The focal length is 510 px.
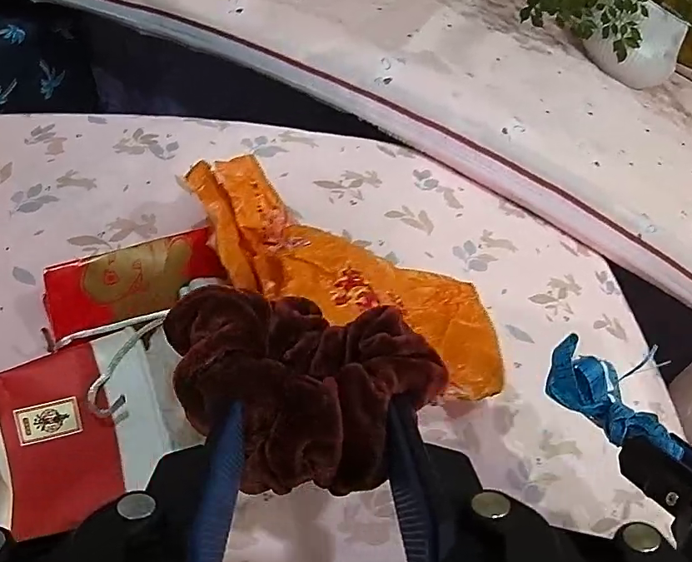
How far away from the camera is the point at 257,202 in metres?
0.240

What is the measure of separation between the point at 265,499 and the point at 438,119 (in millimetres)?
300

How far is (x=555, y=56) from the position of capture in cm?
59.2

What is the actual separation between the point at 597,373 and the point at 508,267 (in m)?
0.144

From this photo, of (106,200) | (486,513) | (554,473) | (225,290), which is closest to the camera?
(486,513)

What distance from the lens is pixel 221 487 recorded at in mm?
88

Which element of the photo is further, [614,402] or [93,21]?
[93,21]

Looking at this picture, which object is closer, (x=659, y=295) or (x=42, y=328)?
(x=42, y=328)

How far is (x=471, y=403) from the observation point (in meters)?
0.261

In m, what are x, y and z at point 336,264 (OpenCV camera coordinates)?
(-0.004, -0.007, 0.217)

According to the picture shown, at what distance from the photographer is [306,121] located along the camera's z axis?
0.415 metres

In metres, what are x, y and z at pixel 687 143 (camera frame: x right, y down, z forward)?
(0.467, -0.183, 0.567)

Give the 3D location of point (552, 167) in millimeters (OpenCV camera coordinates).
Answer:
(163, -88, 373)

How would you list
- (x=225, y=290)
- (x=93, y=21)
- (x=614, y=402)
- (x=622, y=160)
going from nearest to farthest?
(x=225, y=290), (x=614, y=402), (x=622, y=160), (x=93, y=21)

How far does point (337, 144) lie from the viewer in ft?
1.237

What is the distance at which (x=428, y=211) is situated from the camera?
35.2 centimetres

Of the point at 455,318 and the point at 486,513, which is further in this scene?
the point at 455,318

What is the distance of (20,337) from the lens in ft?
0.692

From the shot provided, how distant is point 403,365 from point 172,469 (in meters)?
0.065

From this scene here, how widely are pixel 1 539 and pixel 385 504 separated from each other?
0.179 metres

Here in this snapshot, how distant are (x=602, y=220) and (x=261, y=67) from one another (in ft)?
0.992

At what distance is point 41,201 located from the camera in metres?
0.267

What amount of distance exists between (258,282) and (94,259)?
0.071m
